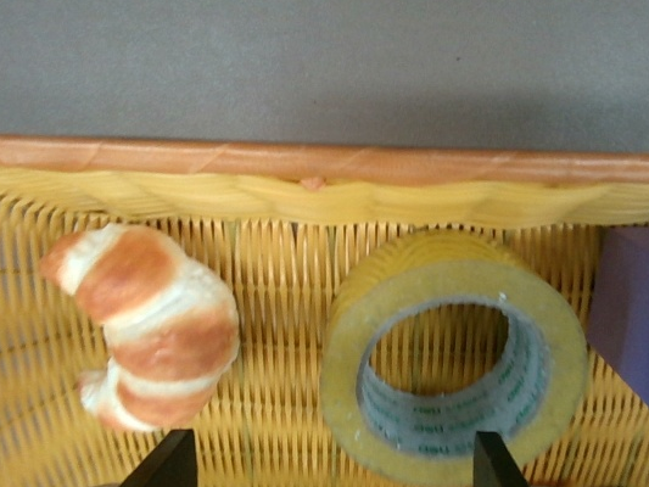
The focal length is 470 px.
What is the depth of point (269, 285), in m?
0.232
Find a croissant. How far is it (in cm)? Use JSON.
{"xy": [147, 318], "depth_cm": 18.5}
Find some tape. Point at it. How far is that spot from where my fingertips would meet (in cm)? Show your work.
Where the fingertips would meet: at (334, 458), depth ≈ 16.4 cm
Tape: at (458, 259), depth ≈ 17.8 cm
Forward = object depth − fingertip depth = 17.8 − 16.4 = 1.4 cm
Right of the fingertips ≈ 4.6 cm
Down from the fingertips ≈ -7.0 cm
Straight-line distance = √(forward² + right² + down²) = √(1.4² + 4.6² + (-7.0)²) = 8.5 cm
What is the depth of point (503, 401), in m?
0.226
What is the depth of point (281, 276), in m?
0.231
